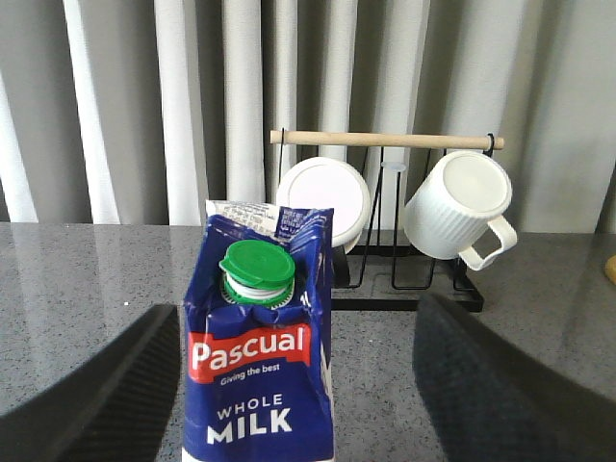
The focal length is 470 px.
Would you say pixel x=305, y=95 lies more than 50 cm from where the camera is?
yes
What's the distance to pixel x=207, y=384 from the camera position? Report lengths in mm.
183 mm
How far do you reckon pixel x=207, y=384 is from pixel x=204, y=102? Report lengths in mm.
498 mm
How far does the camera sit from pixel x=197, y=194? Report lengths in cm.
65.0 cm
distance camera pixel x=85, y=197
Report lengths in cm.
69.8 cm
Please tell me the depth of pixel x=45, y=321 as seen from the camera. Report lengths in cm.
46.2 cm
